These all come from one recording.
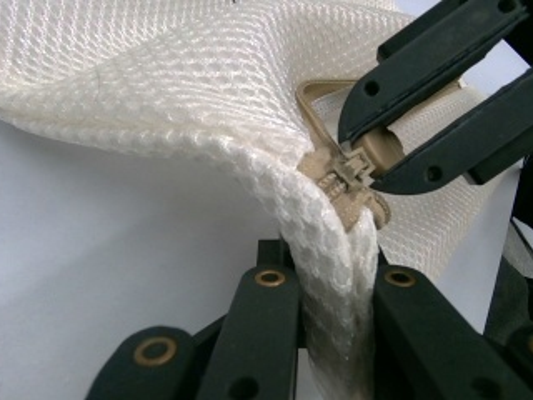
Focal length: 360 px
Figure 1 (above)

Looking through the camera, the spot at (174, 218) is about 0.112 m away.
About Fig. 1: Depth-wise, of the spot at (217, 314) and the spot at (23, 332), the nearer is the spot at (23, 332).
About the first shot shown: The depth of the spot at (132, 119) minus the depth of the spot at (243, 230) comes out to -0.039 m.
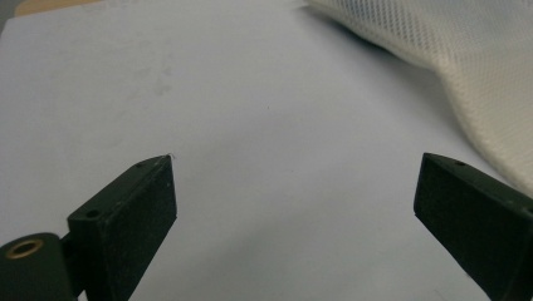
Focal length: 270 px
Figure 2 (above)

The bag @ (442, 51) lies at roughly 0.170 m from the camera.
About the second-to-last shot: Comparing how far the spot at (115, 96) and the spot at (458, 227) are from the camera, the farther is the spot at (458, 227).
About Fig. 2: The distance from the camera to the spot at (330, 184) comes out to 0.153 m.
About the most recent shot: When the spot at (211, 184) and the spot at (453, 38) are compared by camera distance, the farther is the spot at (453, 38).
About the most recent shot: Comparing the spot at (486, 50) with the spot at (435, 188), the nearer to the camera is the spot at (435, 188).
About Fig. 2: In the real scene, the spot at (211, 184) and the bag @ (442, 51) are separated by 0.164 m, point to point.
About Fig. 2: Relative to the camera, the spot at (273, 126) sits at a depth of 0.181 m.
